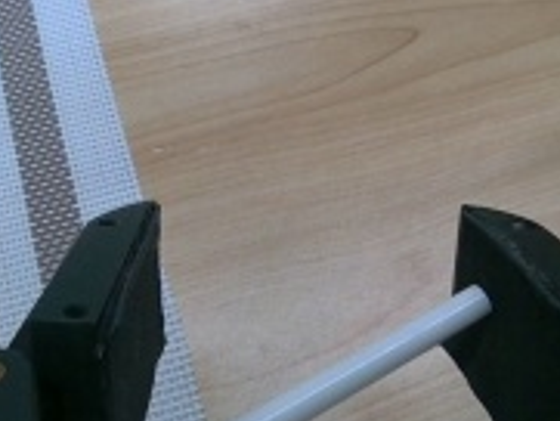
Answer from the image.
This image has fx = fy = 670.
Input: Let me know how far beyond pixel [527, 360] pixel [443, 128] sits along the viewing direction. I need it in centimeters.
Output: 8.4
Input: Let me know how far beyond pixel [462, 400] pixel [391, 122] sits along the viewing direction. I need it in centimeters.
Output: 3.0
Input: Let me know the depth of pixel [314, 227]. I need it in centimeters.
Output: 15.1
Input: Compute the depth of pixel [270, 230] in camera coordinates. I need it in centimeters.
Output: 15.0
Input: distance from camera to pixel [310, 289] in centimeters?
Output: 14.4
